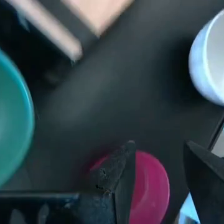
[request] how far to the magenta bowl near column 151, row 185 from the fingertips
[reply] Approximately 8.0 inches.
